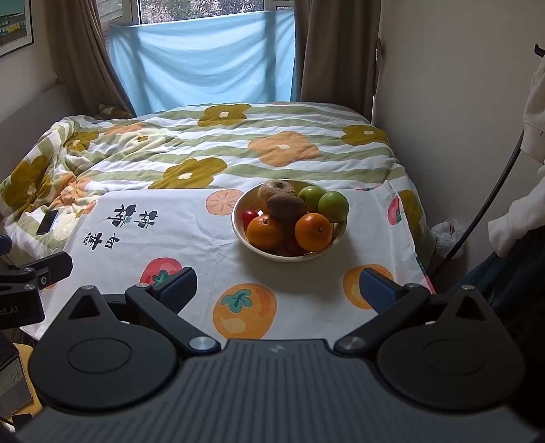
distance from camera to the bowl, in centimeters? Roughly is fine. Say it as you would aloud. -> forty-eight centimetres
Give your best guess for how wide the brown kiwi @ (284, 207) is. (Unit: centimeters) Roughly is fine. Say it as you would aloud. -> six centimetres
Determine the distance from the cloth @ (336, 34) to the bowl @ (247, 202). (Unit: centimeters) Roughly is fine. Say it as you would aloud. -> one hundred thirty-one centimetres
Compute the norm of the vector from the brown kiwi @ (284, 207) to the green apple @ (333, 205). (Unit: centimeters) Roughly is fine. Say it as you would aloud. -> eight centimetres
